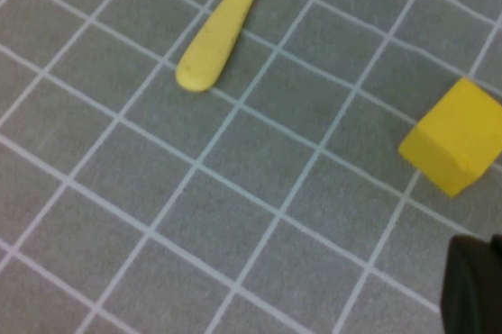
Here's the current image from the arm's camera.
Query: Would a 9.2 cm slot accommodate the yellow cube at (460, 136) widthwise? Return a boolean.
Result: true
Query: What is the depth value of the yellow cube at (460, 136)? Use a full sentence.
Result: Along the camera's viewing axis, the yellow cube at (460, 136) is 23.7 cm out.
